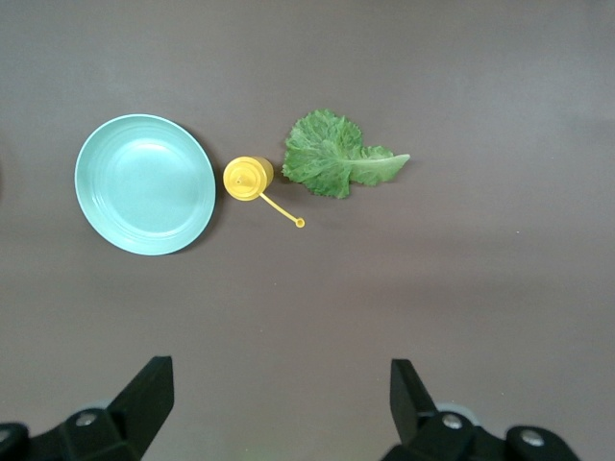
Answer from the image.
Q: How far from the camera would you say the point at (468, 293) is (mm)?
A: 585 millimetres.
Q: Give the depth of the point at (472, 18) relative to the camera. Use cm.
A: 50.0 centimetres.
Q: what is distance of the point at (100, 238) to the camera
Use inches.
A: 22.2 inches.
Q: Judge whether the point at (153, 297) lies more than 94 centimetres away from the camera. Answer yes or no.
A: No.
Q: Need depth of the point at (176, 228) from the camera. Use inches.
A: 21.7 inches.
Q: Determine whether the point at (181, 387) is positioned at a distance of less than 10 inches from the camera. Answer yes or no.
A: No.
